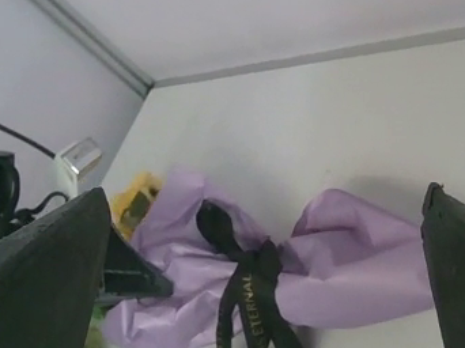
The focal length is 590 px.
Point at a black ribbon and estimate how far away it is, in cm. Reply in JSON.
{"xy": [250, 291], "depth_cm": 53.7}
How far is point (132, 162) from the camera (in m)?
0.947
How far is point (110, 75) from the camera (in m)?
1.054
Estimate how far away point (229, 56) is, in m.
0.922
